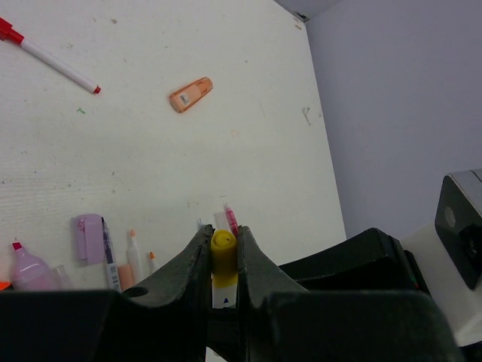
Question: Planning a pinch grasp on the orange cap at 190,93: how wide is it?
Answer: It measures about 0.025m.

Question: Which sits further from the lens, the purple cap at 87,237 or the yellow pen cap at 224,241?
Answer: The more distant is the purple cap.

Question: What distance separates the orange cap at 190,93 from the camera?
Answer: That's 0.392m.

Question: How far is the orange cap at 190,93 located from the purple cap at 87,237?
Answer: That's roughly 0.223m.

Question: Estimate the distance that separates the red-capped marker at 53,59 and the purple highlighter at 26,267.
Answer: roughly 0.188m

